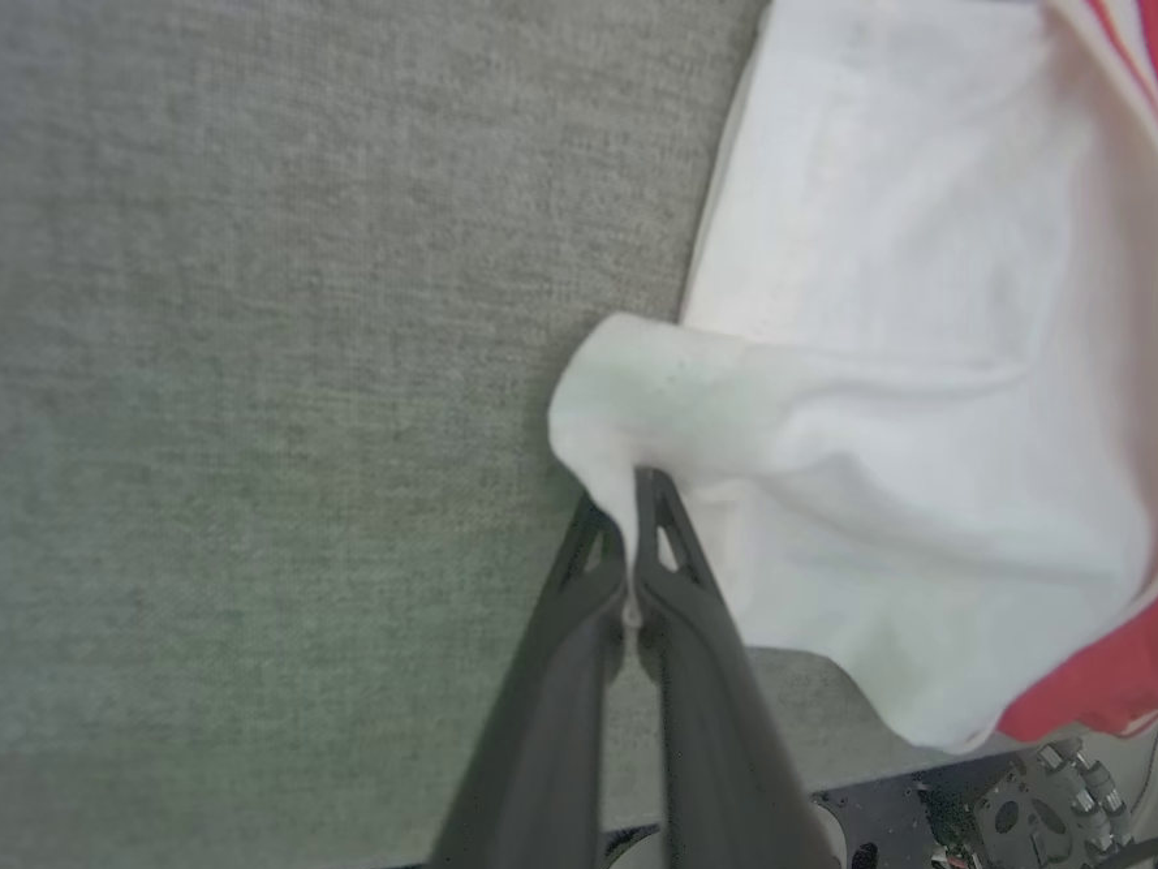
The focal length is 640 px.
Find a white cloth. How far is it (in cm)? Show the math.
Pixel: (913, 408)
Edge pixels: (771, 645), (1103, 59)
Span in pixels = √((1103 - 771)² + (645 - 59)²) = 674 px
Real span ≈ 11.7 cm
Depth = focal length · real span / span in pixels = 640 · 11.7 / 674 = 11.1 cm
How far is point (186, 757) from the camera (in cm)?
9.4
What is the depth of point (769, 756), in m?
0.061
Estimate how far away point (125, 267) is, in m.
0.074
